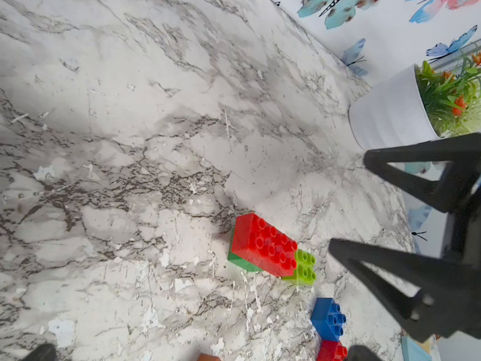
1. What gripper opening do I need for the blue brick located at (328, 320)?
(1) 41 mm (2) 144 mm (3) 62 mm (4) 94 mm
(1) 41 mm
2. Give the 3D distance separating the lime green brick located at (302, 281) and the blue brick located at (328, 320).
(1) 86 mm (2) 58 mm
(2) 58 mm
